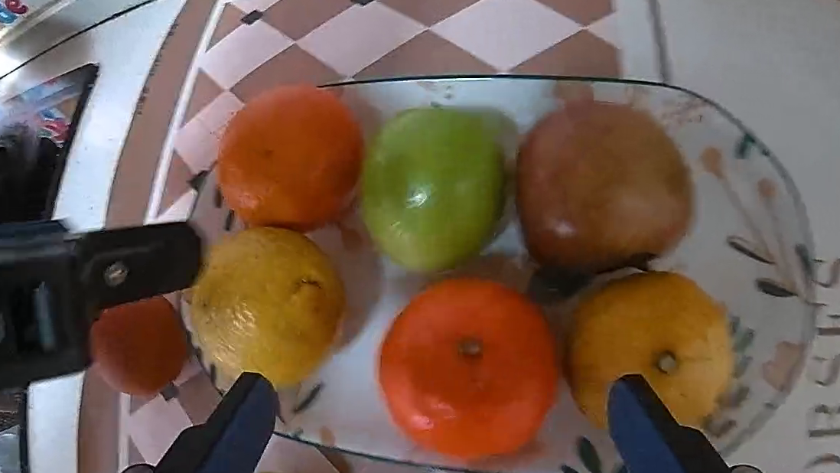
### Suppose an object were set at the exact midpoint of the dark orange at (138, 344) and the small orange at (468, 366). Would it show up right of the dark orange at (138, 344) in the image?
1: yes
2: no
1

### If I put my fingers on the left side of the small orange at (468, 366), from the camera's view, are they between the small orange at (468, 366) and the dark orange at (138, 344)?
1: yes
2: no
1

